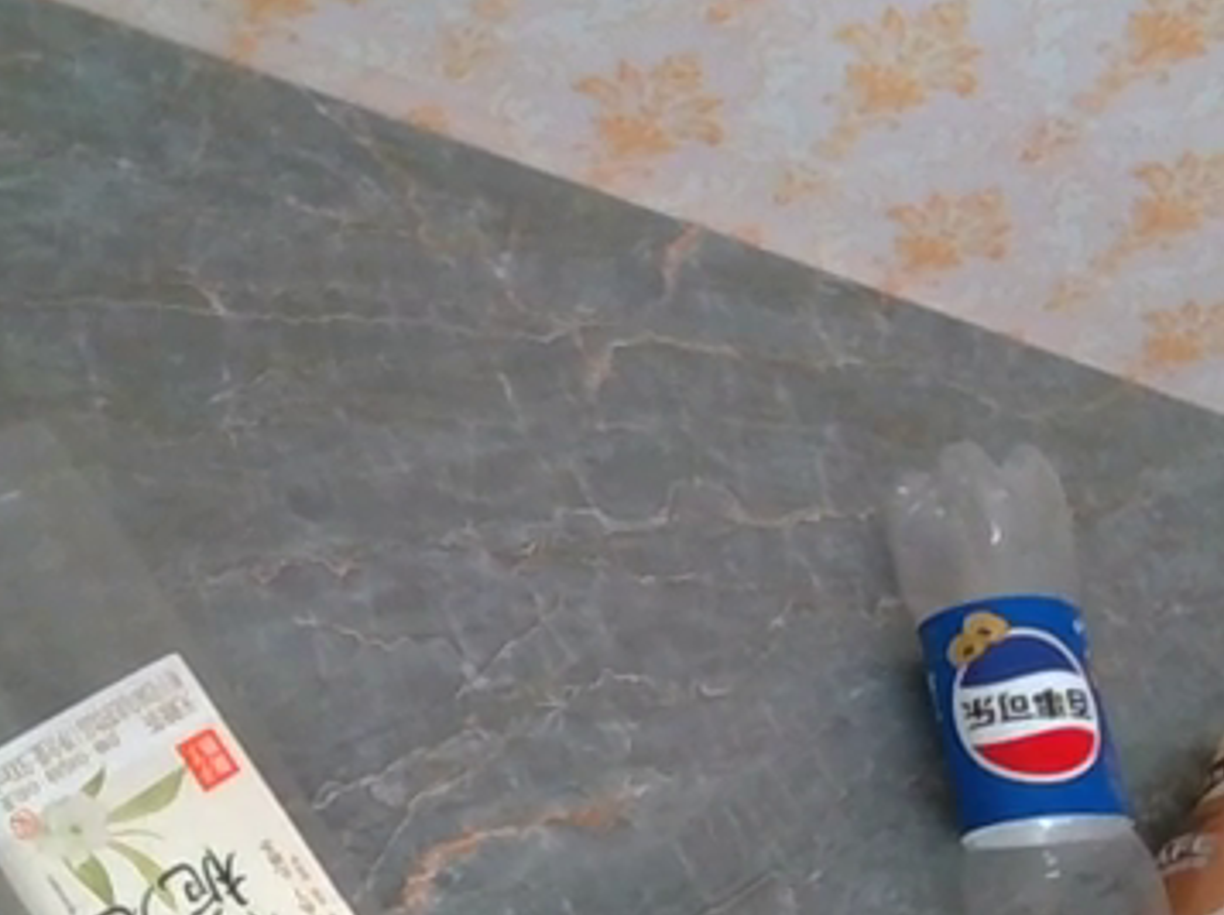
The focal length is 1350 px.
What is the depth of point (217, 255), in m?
0.431
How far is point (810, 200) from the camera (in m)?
0.535
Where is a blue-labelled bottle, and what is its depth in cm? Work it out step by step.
Position in the image: (1068, 913)
Opposite edges: (959, 807), (1115, 768)
Span in the image = sqrt((1115 - 959)**2 + (807 - 768)**2) = 161 px
Physical span ~ 5.2 cm
Distance = focal length * physical span / span in the image = 1350 * 5.2 / 161 = 43.6 cm
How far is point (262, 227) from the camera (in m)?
0.443
